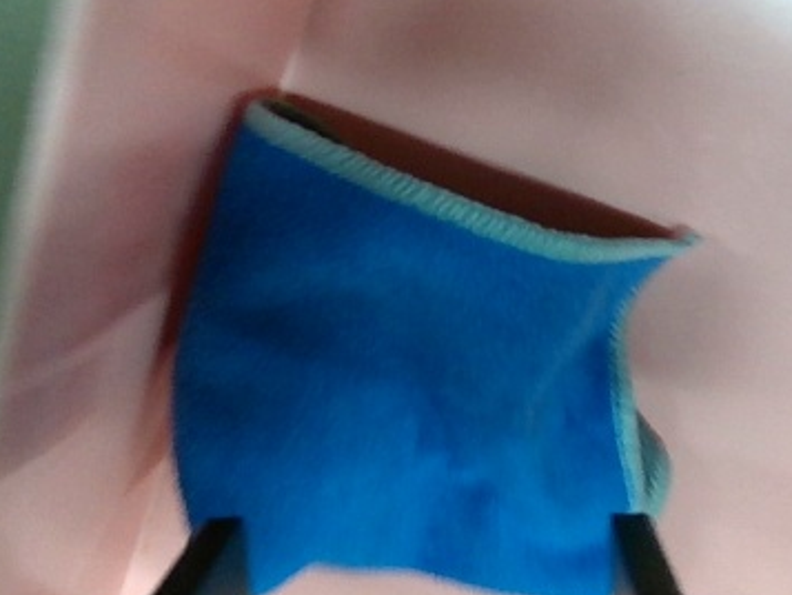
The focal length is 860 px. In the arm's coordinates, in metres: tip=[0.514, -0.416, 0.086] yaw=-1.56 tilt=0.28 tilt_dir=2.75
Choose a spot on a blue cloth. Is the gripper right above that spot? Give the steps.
Blue cloth: pixel (404, 396)
Going straight down, the gripper lands at: (464, 396)
Gap right in the picture ≈ -0.015 m
Gap up in the picture ≈ -0.002 m
Picture right, in the arm's axes = (cos(yaw), sin(yaw)) = (cos(-1.56), sin(-1.56)) = (0.011, -1.000)
Picture up, in the arm's axes = (-sin(yaw), cos(yaw)) = (1.000, 0.011)
Move = gap right × picture right + gap up × picture up = -0.015 × (0.011, -1.000) + (-0.002) × (1.000, 0.011) = (-0.002, 0.015) m
Goal = tip + move = (0.514, -0.416) + (-0.002, 0.015) = (0.512, -0.401) m
Length of the move = √((-0.002)² + 0.015²) = 0.015 m
Lined up (within 0.02 m)? 0.015 < 0.02, so yes
